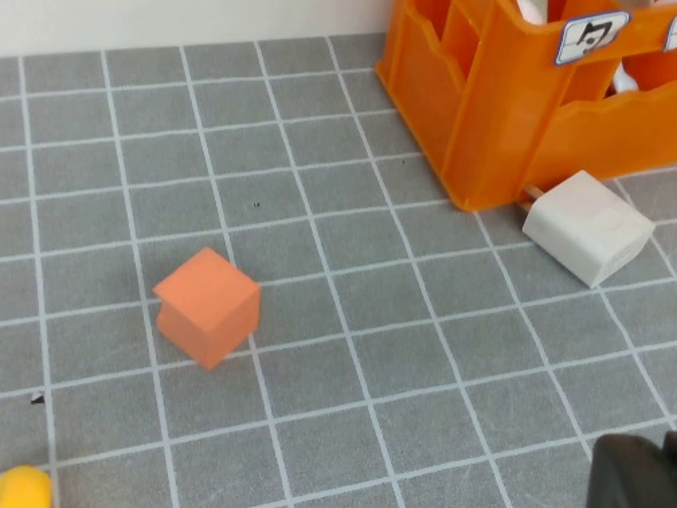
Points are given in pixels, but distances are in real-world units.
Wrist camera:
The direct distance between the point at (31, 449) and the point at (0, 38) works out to 11 in.
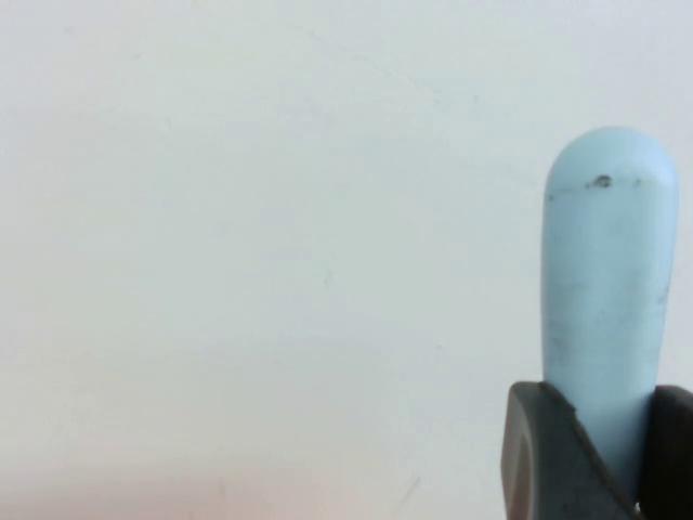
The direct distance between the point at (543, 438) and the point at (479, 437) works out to 12 in.
